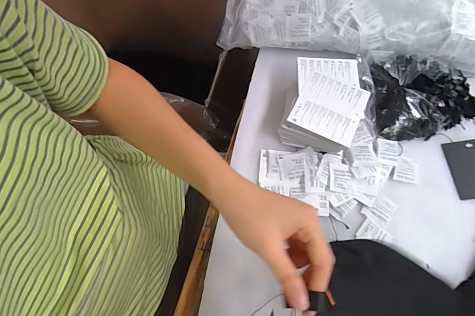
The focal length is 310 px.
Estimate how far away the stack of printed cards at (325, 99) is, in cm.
45.7
